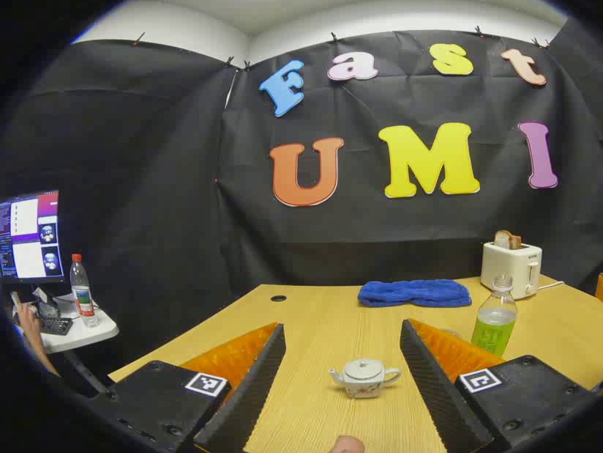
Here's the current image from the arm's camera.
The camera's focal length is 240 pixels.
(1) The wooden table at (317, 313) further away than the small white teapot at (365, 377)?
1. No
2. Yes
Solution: 2
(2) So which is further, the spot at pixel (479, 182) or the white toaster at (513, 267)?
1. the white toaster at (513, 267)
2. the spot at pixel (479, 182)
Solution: 2
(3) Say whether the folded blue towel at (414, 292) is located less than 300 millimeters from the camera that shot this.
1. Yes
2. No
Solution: 2
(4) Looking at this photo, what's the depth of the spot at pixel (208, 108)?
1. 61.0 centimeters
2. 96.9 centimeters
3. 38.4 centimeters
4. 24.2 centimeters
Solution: 2
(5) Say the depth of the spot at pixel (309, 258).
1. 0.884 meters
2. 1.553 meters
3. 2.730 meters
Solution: 1
